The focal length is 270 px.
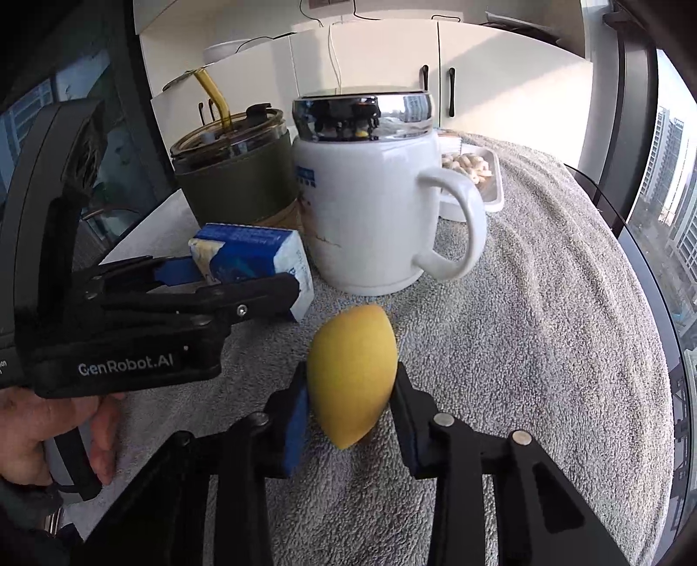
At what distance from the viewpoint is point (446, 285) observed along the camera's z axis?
0.555 feet

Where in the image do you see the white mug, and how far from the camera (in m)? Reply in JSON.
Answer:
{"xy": [370, 205], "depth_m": 0.122}

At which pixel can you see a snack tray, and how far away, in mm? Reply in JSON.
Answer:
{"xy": [488, 174], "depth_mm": 224}

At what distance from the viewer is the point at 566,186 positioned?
0.905 feet

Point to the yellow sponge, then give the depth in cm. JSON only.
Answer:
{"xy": [352, 375], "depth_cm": 9.3}

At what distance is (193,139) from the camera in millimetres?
152

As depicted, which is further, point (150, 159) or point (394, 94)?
point (150, 159)

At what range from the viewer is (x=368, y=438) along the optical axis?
0.114 metres

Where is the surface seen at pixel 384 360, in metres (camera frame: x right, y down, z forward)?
(0.013, 0.022, 0.098)

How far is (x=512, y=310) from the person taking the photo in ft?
0.504

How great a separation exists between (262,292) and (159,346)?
5.4 cm

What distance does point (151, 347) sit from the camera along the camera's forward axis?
0.069m

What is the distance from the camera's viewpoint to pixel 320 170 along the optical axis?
0.378 ft

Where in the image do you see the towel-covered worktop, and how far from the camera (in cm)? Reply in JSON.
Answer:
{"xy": [566, 327], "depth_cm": 13.8}

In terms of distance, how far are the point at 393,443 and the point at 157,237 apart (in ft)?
1.134

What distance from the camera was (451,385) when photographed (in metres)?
0.128

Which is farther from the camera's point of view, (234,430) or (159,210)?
(159,210)

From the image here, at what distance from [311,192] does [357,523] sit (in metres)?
0.160

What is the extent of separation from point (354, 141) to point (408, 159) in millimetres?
26

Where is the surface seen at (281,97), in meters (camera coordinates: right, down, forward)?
(-0.199, -0.596, 0.591)
